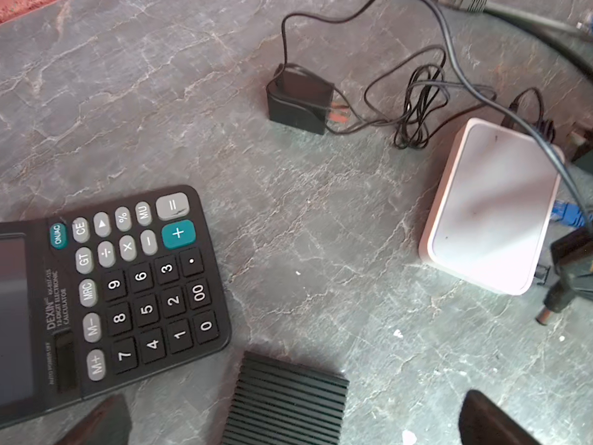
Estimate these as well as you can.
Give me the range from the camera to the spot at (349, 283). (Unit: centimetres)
24.7
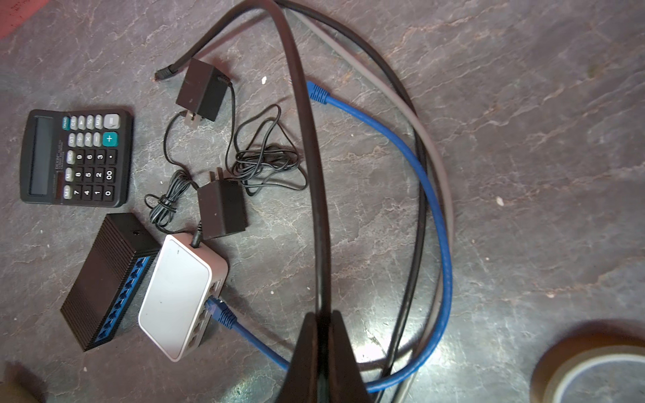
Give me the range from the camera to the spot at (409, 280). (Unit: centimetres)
17.9
